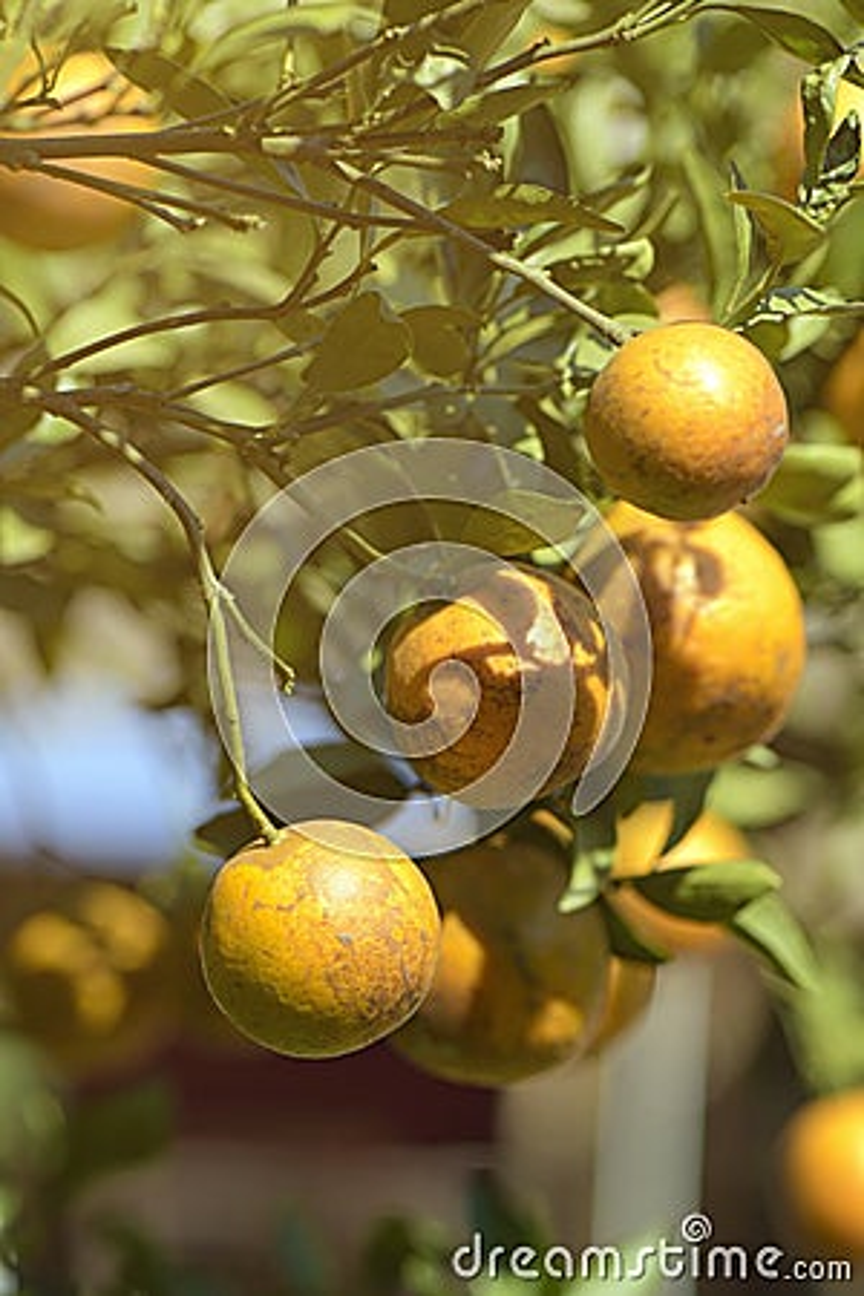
Operator: Set the gripper width for the fruit stem at (x=205, y=583): how wide is it? Answer in centimetres. Answer in a sentence.
Robot: Side to side, the width of the fruit stem at (x=205, y=583) is about 0.3 cm.
Operator: Bigger object, the fruit stem at (x=205, y=583) or the ripe orange fruit at (x=712, y=637)? answer pls
Answer in a sentence.
Robot: Comparing the real dimensions of the fruit stem at (x=205, y=583) and the ripe orange fruit at (x=712, y=637), the bigger is the fruit stem.
Operator: The fruit stem at (x=205, y=583) is how far from the camera? Answer in centimetres. Answer in a sentence.
Robot: By my estimate, the fruit stem at (x=205, y=583) is 88.5 cm from the camera.
